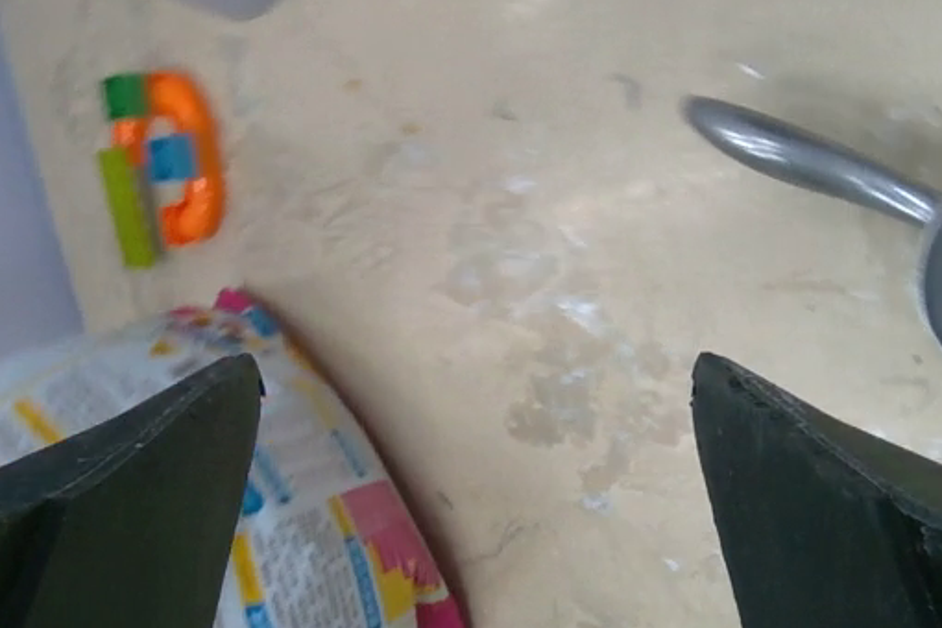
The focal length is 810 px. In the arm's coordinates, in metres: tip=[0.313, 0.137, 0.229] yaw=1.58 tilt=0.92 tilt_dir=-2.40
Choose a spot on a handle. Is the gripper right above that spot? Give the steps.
Handle: at (809, 163)
Where the gripper would land: (848, 269)
Offset right in the image ≈ -0.002 m
Offset up in the image ≈ 0.042 m
Image right, in the arm's axes = (cos(yaw), sin(yaw)) = (cos(1.58), sin(1.58)) = (-0.009, 1.000)
Image up, in the arm's axes = (-sin(yaw), cos(yaw)) = (-1.000, -0.009)
Move = offset right × image right + offset up × image up = -0.002 × (-0.009, 1.000) + 0.042 × (-1.000, -0.009) = (-0.042, -0.002) m
Goal = tip + move = (0.313, 0.137) + (-0.042, -0.002) = (0.271, 0.135) m
Length of the move = √((-0.042)² + (-0.002)²) = 0.042 m
Lined up (within 0.02 m)? 0.042 ≥ 0.02, so no
